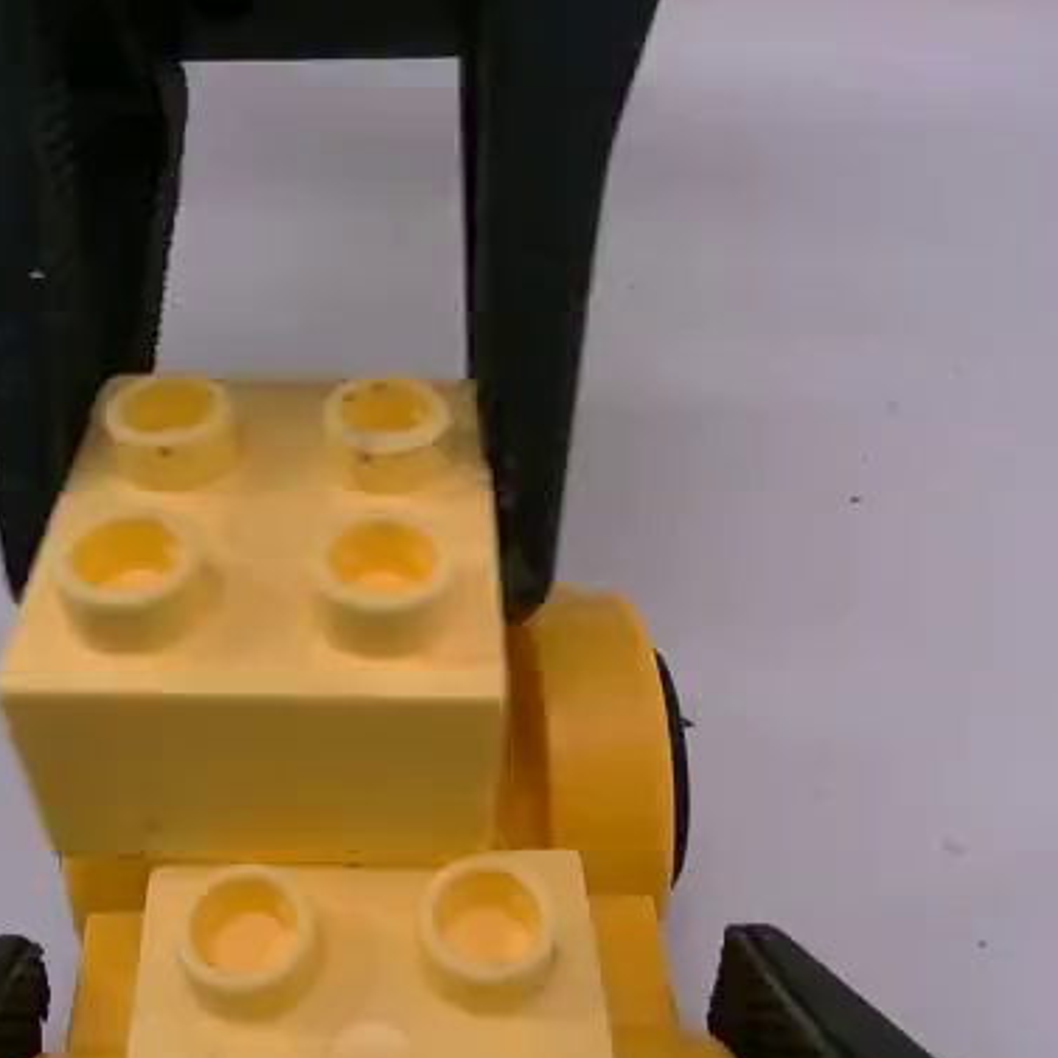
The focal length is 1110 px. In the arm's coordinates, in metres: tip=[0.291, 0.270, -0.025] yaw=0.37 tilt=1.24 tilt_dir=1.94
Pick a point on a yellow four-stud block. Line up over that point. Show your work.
Yellow four-stud block: pixel (262, 764)
Spot straight below the gripper: (398, 997)
Offset right in the image ≈ -0.009 m
Offset up in the image ≈ 0.001 m
Image right, in the arm's axes = (cos(yaw), sin(yaw)) = (cos(0.37), sin(0.37)) = (0.932, 0.362)
Image up, in the arm's axes = (-sin(yaw), cos(yaw)) = (-0.362, 0.932)
Move = offset right × image right + offset up × image up = -0.009 × (0.932, 0.362) + 0.001 × (-0.362, 0.932) = (-0.009, -0.002) m
Target = tip + move = (0.291, 0.270) + (-0.009, -0.002) = (0.282, 0.268) m
Distance to move = √((-0.009)² + (-0.002)²) = 0.009 m
Lined up before the move (within 0.02 m)? 0.009 < 0.02, so yes
